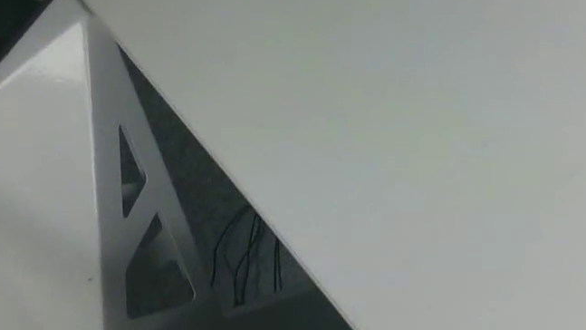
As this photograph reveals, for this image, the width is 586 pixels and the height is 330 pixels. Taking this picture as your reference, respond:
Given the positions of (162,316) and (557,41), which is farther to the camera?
(162,316)

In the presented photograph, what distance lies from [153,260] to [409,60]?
11.62 inches

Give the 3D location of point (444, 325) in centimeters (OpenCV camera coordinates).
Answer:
(6.3, 6.7, 34.0)

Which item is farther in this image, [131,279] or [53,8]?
[131,279]

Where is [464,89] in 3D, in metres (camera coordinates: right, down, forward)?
(0.075, -0.034, 0.358)

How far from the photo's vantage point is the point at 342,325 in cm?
36.8

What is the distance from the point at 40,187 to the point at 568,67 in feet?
1.100

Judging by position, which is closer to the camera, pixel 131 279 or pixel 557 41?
pixel 557 41

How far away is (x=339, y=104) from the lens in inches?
15.28

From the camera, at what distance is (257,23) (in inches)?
16.60

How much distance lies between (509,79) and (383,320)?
0.118 meters

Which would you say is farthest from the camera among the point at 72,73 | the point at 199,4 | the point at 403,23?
the point at 72,73

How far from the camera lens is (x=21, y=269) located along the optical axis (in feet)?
1.771

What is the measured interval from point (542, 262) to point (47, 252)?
328mm

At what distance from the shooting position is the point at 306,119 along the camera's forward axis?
0.396 m

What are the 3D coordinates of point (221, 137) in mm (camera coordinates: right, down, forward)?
(-36, -14, 419)

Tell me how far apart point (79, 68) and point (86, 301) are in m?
0.145

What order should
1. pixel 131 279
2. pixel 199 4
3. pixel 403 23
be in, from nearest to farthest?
pixel 403 23 < pixel 199 4 < pixel 131 279

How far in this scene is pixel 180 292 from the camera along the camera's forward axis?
2.117 ft

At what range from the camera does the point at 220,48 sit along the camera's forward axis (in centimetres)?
43.0

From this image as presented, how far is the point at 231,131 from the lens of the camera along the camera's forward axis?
41.6cm

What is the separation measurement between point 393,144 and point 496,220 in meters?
0.061

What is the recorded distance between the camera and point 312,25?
1.329 ft
